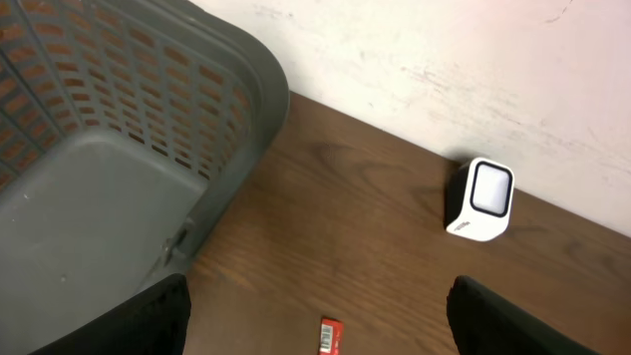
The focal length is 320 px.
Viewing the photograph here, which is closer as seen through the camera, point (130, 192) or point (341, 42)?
point (130, 192)

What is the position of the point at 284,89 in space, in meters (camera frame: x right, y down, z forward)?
(-0.026, -0.074, 0.270)

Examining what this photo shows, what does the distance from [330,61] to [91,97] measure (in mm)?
347

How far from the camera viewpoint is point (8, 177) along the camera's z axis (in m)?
0.407

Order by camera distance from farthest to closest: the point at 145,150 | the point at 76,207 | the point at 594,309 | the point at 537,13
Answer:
the point at 594,309
the point at 145,150
the point at 76,207
the point at 537,13

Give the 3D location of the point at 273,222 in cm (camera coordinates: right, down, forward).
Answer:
(-6.3, 6.8, 48.9)

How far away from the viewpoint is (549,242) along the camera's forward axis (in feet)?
2.018

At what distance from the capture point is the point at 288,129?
0.568 m

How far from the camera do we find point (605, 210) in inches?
24.96

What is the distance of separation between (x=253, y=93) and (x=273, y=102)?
0.024 metres

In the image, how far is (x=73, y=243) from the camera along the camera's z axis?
414 mm

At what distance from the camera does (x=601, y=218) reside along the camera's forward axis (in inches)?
25.88

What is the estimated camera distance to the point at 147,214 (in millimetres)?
451

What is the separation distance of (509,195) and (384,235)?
0.221m

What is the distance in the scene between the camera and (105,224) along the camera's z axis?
0.433 m

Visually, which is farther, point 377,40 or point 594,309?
point 594,309

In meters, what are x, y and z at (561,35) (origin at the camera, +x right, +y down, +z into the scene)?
(0.299, -0.173, 0.388)

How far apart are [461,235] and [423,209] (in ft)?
0.263

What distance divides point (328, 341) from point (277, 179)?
24.6cm

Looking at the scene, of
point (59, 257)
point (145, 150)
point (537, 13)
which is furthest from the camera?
point (145, 150)

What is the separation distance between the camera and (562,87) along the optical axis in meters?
0.444

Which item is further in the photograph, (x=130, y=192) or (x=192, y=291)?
(x=130, y=192)

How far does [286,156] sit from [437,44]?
28.0 cm
